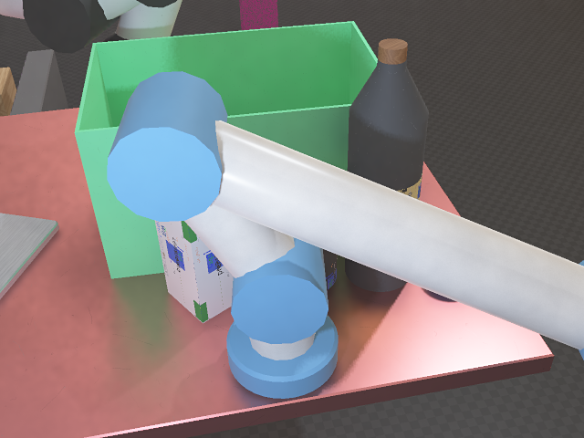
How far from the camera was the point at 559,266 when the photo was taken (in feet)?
1.97

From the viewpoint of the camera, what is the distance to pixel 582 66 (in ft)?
9.52

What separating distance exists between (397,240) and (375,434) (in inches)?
39.10

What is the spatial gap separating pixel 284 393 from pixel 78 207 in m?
0.48

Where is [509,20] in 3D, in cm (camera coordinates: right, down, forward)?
(107.2, -97.8, 333.7)

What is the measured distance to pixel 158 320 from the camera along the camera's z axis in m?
0.83

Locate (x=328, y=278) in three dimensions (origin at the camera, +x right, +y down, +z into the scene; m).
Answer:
(0.045, 0.075, 0.845)

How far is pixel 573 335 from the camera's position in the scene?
1.980ft

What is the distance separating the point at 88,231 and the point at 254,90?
32.5cm

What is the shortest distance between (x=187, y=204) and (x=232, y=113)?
502 millimetres

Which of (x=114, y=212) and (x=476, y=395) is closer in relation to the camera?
(x=114, y=212)

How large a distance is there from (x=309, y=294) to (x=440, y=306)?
25.2 centimetres

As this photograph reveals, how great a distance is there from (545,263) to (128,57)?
0.66 meters

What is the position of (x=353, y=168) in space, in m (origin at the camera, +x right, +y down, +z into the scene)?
(0.070, -0.058, 0.774)

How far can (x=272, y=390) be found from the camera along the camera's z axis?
71.8 cm

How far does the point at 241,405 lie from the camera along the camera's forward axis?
0.72 metres

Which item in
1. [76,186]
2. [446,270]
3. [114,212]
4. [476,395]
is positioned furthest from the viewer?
[476,395]

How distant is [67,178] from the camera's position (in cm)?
108.8

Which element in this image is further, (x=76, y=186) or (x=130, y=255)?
(x=76, y=186)

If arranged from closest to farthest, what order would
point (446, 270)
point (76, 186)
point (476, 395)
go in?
point (446, 270), point (76, 186), point (476, 395)

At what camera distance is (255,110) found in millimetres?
1063

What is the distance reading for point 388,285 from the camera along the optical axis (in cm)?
85.2
